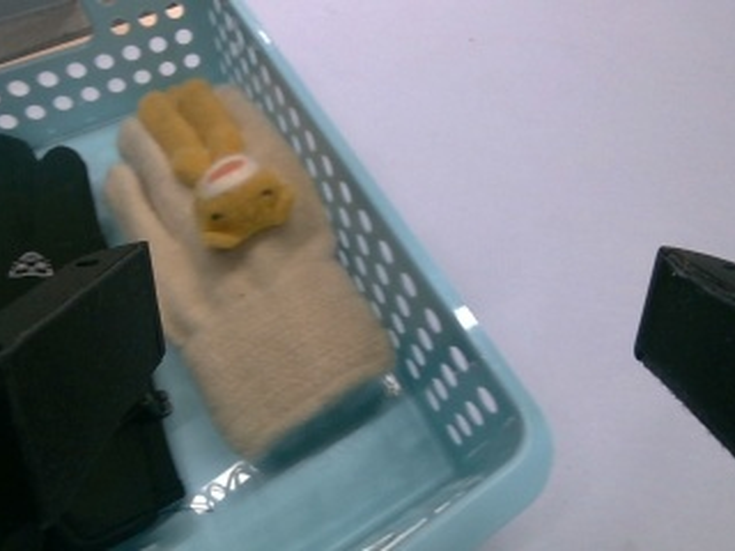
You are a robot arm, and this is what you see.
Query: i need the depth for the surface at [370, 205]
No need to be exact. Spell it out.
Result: Eighteen centimetres.
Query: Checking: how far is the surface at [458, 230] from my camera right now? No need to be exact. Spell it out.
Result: Twenty-seven centimetres.
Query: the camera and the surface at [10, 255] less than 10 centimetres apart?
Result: No.
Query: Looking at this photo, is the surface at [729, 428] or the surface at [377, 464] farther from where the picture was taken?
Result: The surface at [377, 464].
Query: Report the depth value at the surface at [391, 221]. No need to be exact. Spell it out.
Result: Seventeen centimetres.
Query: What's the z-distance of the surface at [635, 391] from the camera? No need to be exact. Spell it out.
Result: Twenty-three centimetres.
